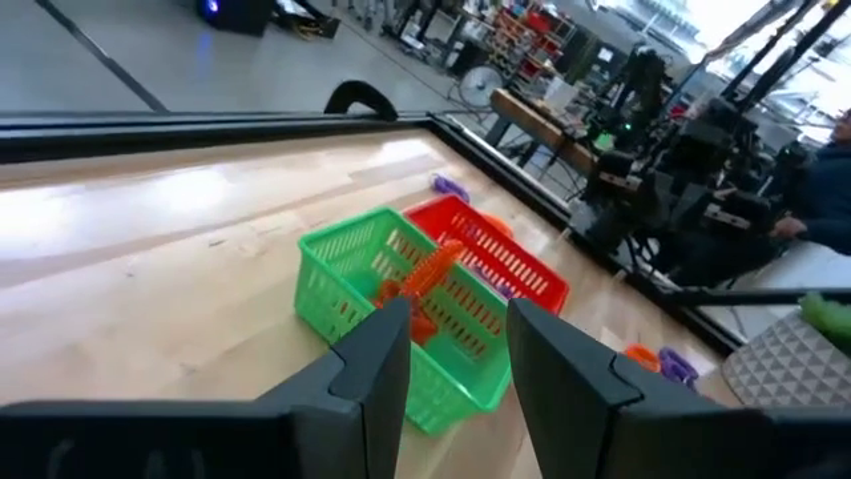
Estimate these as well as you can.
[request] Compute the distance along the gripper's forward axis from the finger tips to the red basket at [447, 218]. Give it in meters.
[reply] 0.331 meters
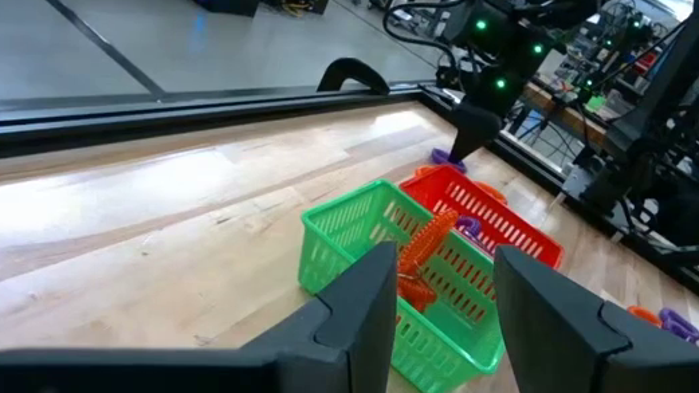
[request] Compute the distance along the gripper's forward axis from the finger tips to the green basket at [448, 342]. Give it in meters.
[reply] 0.108 meters
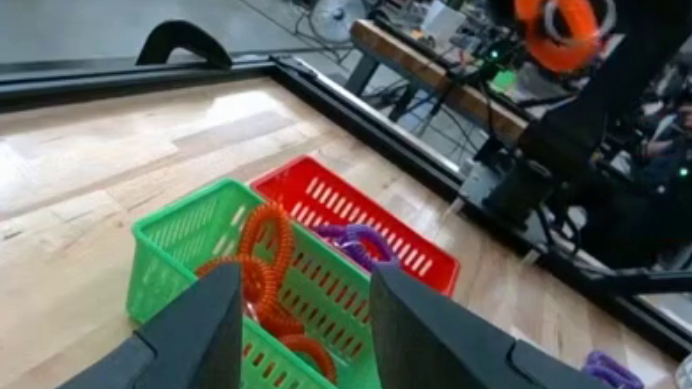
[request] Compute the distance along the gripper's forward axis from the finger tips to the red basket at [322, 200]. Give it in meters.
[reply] 0.337 meters
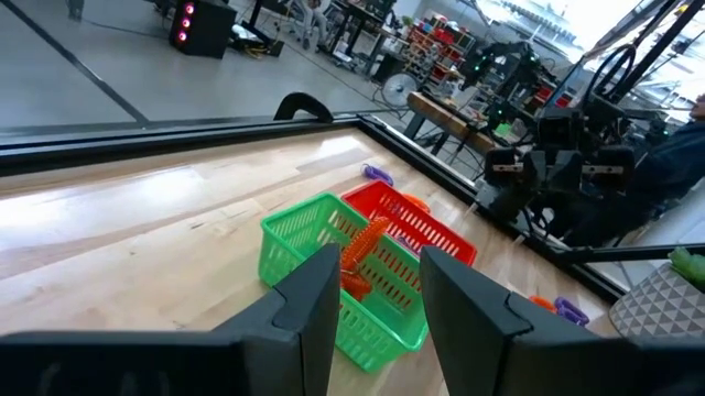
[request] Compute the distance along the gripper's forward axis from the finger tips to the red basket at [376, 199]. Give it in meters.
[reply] 0.340 meters
